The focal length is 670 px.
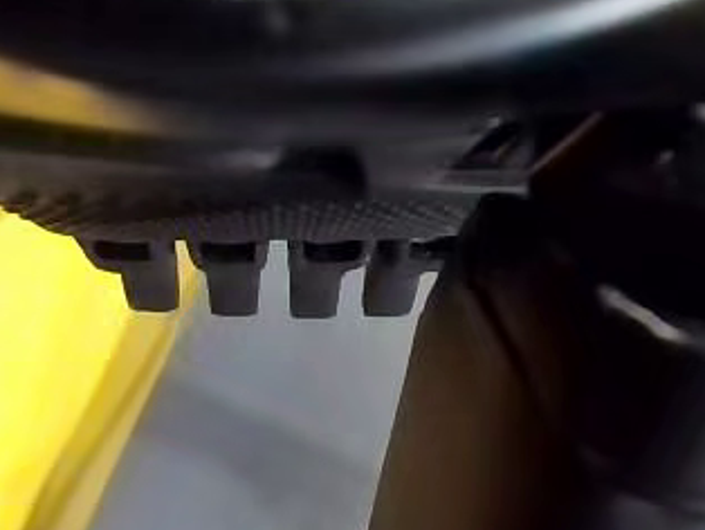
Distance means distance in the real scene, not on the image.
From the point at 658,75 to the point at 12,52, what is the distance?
43 mm

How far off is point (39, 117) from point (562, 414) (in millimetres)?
43

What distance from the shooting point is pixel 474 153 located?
59mm

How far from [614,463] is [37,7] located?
48 millimetres

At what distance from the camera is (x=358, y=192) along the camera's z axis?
6.7 cm

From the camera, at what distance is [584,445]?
0.159 ft

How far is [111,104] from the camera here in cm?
4.6

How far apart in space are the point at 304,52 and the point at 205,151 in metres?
0.011

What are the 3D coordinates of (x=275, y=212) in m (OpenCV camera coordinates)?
(-0.008, -0.005, 0.072)

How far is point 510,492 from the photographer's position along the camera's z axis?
52 mm

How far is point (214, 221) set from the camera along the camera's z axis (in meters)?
0.077

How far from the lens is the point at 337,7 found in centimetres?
4.4

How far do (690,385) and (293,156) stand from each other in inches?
1.27

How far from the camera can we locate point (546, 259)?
0.054 meters

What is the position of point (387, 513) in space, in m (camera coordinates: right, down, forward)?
(0.004, 0.026, 0.068)

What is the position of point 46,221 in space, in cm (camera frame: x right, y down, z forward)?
(-3.7, -0.5, 7.9)

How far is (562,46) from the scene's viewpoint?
4.7 centimetres

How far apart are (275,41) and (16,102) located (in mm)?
19
